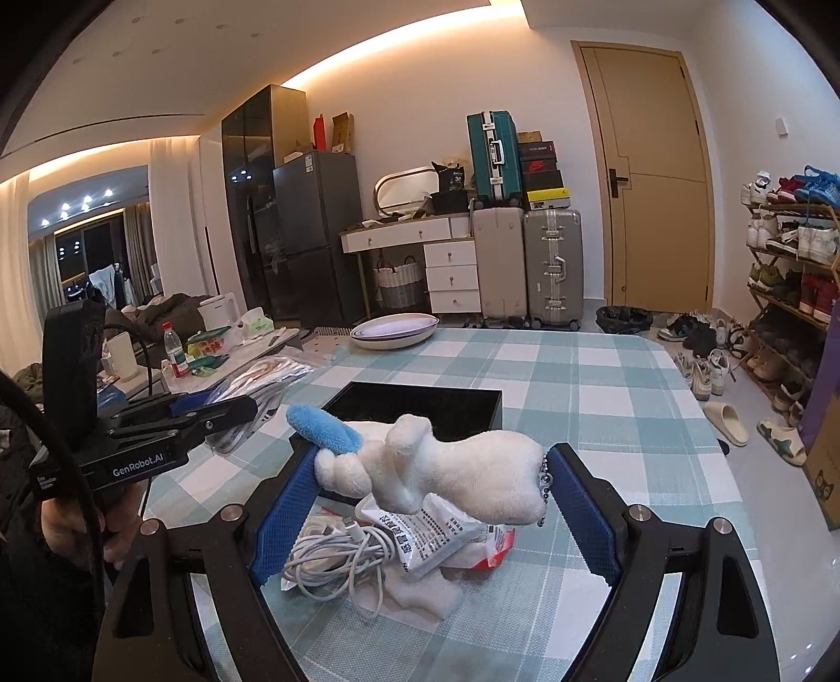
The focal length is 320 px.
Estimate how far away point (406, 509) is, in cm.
10.5
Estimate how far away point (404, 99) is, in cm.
193.0
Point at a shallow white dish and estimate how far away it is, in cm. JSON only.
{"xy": [386, 344], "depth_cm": 63.7}
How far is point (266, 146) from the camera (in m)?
2.070
